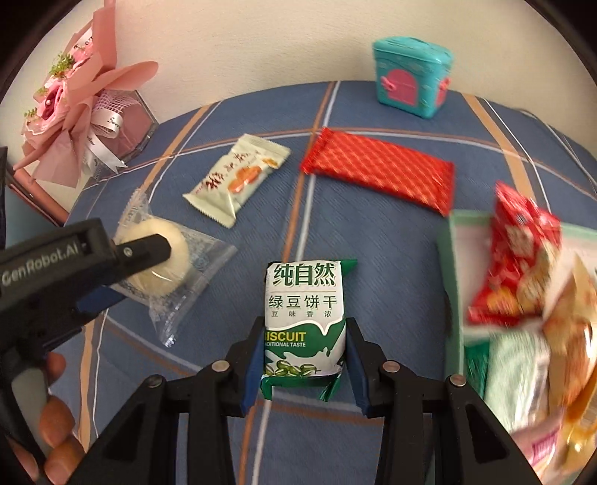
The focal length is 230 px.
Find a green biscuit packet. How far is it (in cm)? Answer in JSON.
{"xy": [305, 324], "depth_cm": 10.5}
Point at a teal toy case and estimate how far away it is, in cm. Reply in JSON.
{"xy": [424, 95], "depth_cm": 16.6}
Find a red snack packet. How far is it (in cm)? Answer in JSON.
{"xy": [396, 171], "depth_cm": 15.3}
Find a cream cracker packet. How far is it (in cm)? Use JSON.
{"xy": [241, 171], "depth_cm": 17.7}
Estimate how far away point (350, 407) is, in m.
0.109
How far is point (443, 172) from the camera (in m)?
0.149
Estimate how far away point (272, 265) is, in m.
0.122
